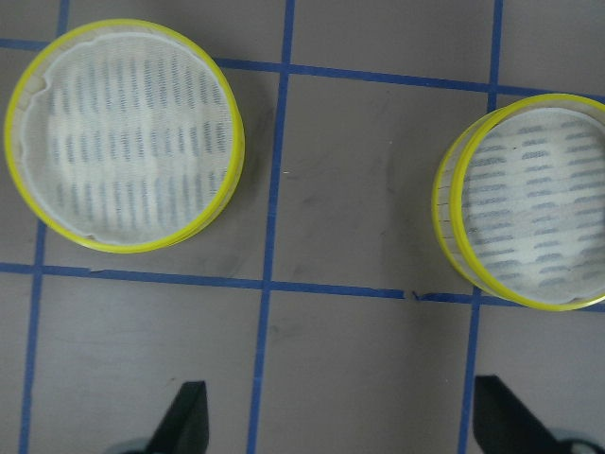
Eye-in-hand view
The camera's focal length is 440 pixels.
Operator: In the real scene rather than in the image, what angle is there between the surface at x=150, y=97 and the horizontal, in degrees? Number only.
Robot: 6
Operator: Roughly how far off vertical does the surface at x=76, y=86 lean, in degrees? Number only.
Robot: 67
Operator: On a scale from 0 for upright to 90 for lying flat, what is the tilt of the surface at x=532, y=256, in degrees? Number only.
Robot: 86
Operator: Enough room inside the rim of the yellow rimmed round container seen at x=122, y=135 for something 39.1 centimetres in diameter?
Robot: No.
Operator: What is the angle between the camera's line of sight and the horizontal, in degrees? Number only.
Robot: 87
